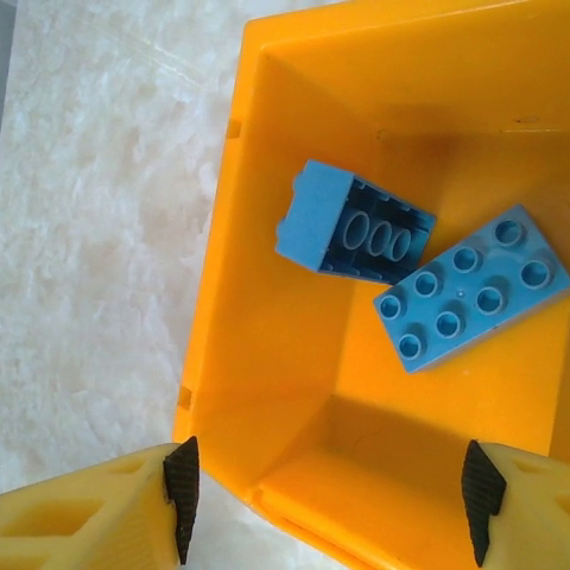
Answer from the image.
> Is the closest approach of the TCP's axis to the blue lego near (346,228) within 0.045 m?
Yes
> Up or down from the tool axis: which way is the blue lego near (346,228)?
Up
